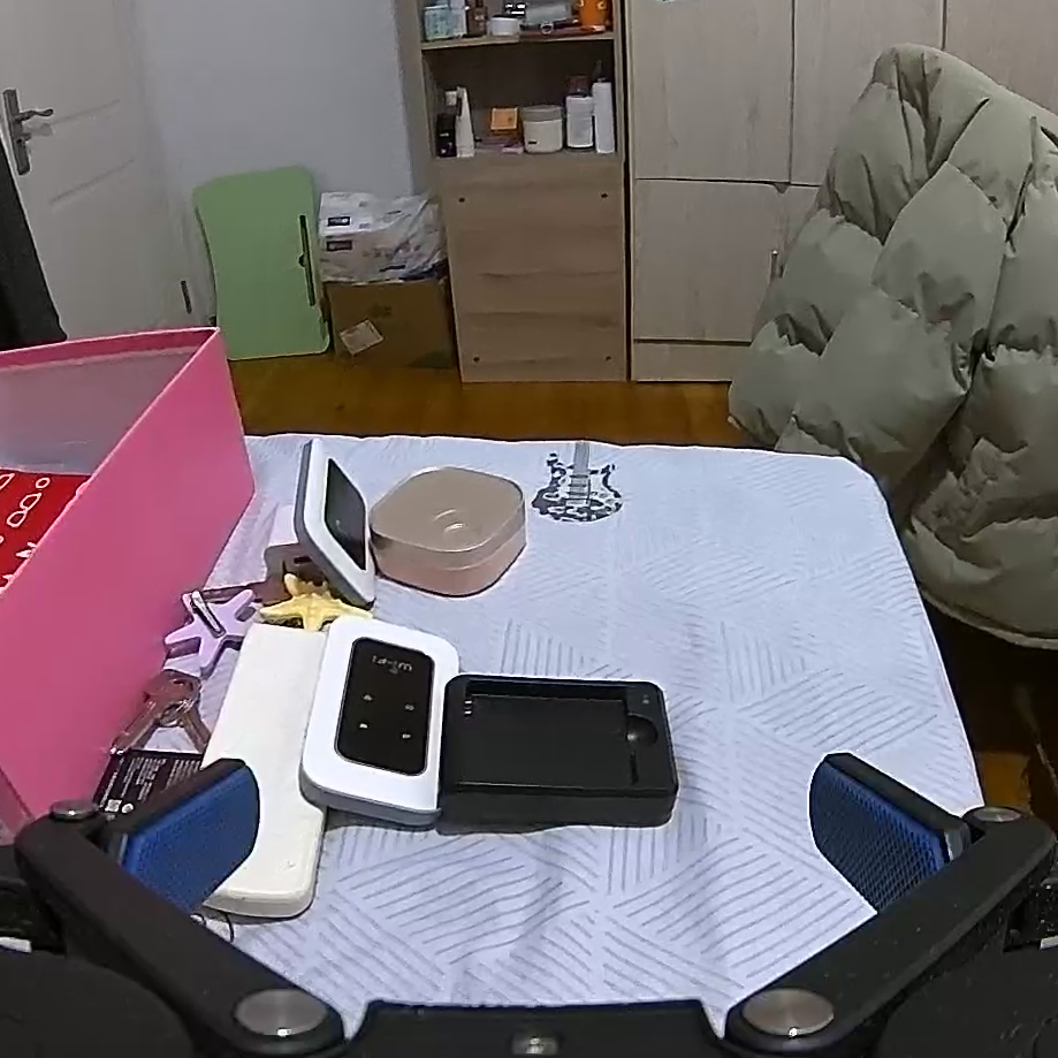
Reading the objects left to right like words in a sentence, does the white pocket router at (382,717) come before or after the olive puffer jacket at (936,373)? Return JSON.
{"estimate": "before"}
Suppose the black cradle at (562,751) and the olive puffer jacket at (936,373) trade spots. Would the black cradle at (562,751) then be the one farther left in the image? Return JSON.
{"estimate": "no"}
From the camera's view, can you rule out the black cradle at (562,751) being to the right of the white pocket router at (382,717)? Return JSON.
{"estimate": "no"}
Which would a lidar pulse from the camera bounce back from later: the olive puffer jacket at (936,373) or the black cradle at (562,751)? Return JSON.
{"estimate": "the olive puffer jacket"}
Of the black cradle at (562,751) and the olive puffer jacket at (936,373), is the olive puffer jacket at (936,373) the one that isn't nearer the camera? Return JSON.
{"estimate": "yes"}
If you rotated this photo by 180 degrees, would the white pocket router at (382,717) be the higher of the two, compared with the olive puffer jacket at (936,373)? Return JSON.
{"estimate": "yes"}
